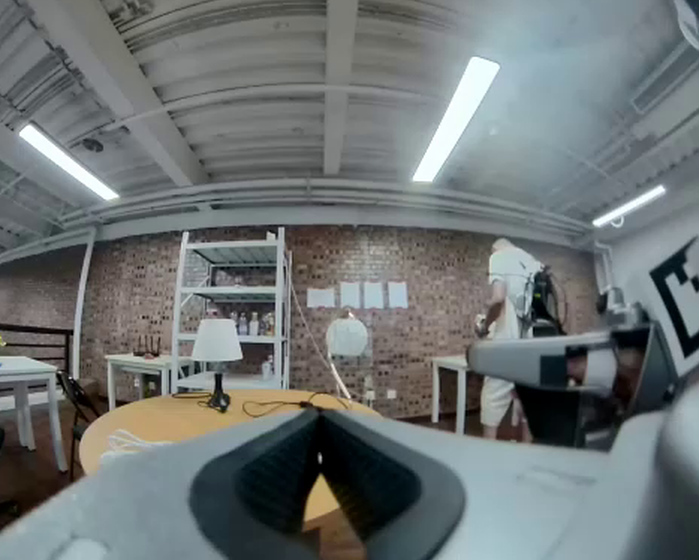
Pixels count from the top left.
| pixel (333,393) depth estimate | 2.07 metres |
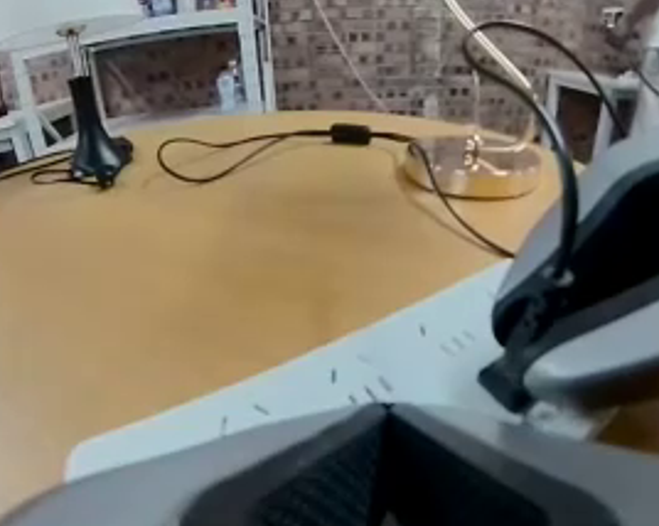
| pixel (596,8) depth estimate | 1.48 metres |
